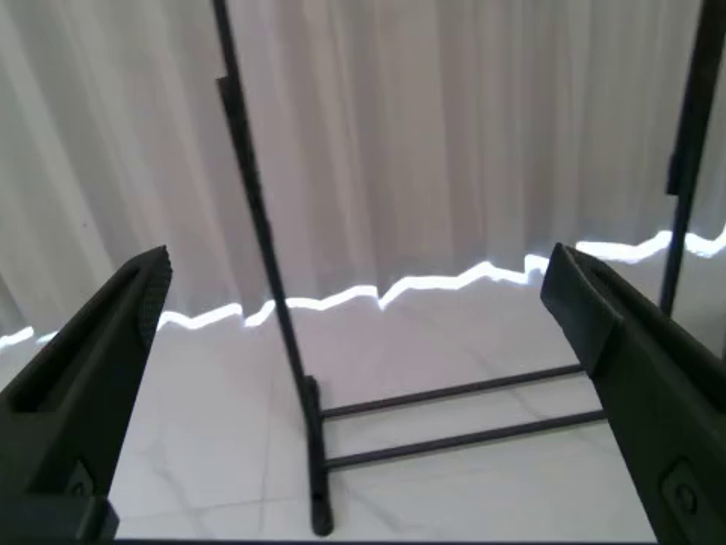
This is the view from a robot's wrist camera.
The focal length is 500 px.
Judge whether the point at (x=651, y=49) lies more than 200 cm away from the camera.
no
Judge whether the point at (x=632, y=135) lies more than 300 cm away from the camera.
no
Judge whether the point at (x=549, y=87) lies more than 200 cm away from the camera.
no
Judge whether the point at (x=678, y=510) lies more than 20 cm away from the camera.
no
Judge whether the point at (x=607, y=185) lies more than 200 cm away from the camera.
no
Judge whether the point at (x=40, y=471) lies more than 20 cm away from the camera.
no
